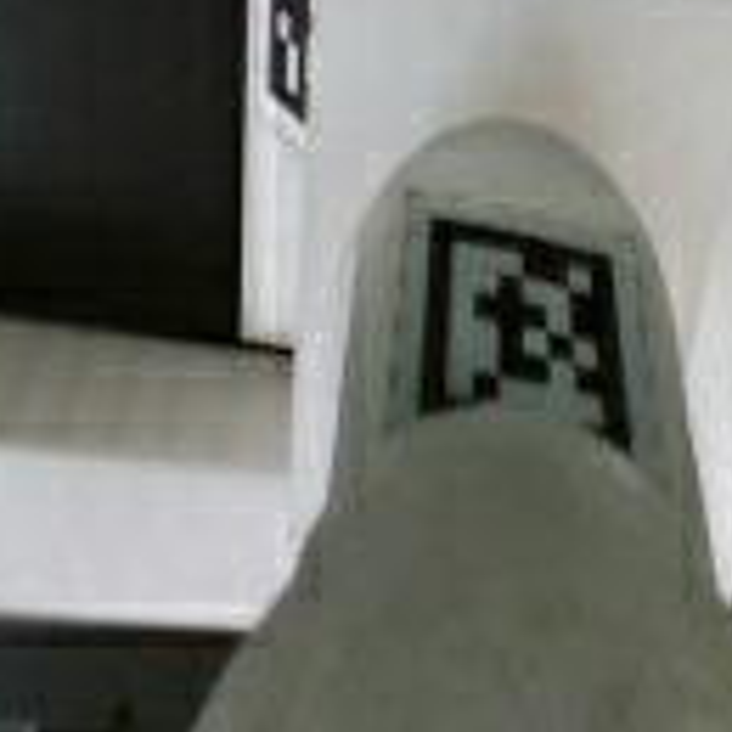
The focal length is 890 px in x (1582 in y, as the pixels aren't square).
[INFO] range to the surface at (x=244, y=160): 178mm.
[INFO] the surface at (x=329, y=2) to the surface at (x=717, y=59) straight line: 53mm.
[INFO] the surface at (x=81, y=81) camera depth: 180mm.
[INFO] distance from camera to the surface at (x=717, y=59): 118mm.
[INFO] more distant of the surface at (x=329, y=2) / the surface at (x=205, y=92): The surface at (x=205, y=92).
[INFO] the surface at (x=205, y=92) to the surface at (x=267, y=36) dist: 20mm.
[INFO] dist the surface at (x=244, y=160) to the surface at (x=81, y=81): 34mm.
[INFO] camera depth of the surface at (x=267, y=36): 168mm.
